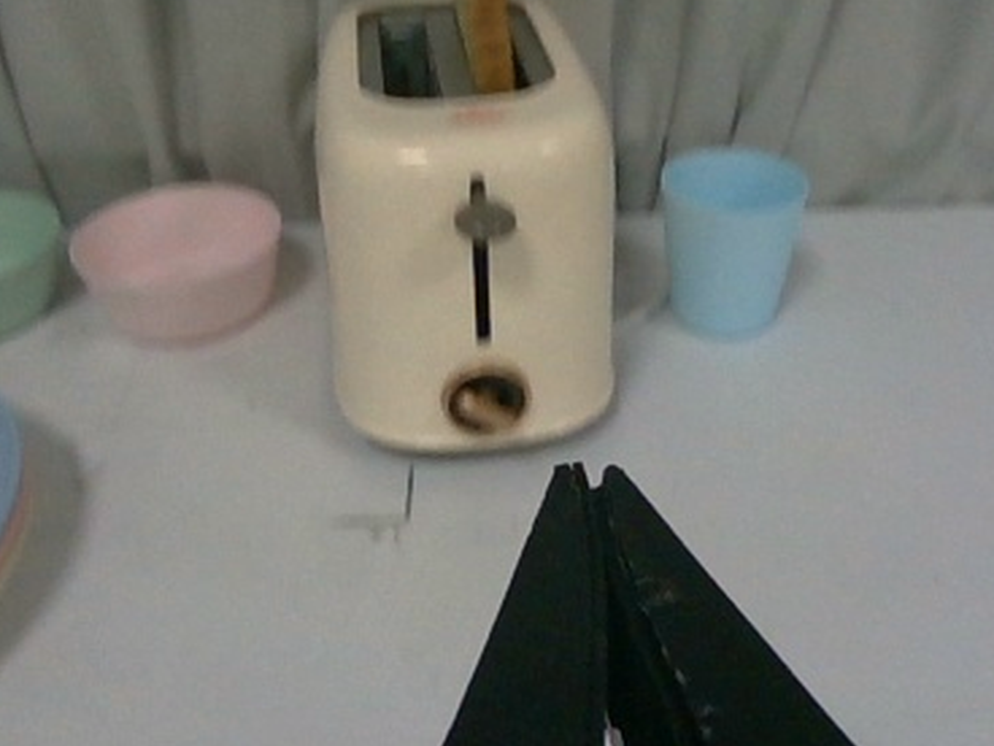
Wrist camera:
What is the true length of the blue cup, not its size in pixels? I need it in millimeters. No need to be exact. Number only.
105
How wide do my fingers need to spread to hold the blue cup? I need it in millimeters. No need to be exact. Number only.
67
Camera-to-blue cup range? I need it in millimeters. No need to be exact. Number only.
558
